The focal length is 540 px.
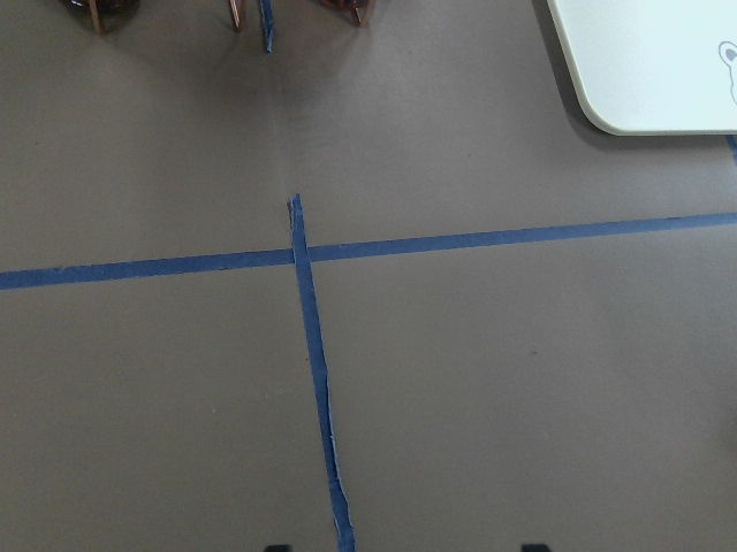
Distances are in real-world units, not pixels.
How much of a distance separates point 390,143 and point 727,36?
0.373 meters

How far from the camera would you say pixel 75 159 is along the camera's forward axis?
314mm

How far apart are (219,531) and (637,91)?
1.476 ft

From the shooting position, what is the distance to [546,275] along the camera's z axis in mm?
379

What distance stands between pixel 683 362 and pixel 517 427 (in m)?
0.148

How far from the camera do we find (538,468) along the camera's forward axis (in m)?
0.337

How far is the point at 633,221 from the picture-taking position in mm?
416

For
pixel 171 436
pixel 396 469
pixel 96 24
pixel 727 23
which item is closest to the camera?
pixel 171 436

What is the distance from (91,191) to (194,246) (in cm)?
6.6

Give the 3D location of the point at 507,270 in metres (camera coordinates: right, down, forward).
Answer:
(0.096, -0.006, 0.372)

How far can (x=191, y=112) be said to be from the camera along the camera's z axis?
0.341 metres

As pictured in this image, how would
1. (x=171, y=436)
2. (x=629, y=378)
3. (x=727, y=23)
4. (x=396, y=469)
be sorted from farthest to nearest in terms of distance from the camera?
1. (x=727, y=23)
2. (x=629, y=378)
3. (x=396, y=469)
4. (x=171, y=436)

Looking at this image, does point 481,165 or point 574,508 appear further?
point 481,165

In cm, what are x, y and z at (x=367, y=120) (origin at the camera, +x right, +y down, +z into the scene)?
(-0.1, -11.2, 37.5)

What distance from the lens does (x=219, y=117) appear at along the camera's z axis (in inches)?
13.59

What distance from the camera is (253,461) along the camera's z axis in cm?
29.3

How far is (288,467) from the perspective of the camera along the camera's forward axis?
0.976ft

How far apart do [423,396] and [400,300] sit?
61 mm

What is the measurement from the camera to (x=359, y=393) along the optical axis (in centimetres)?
32.0

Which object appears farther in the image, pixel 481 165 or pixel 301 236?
pixel 481 165

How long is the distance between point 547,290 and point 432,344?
98 mm

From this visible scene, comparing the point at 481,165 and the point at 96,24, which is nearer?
the point at 96,24

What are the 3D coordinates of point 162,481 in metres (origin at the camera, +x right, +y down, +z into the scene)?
(-0.107, 0.105, 0.279)
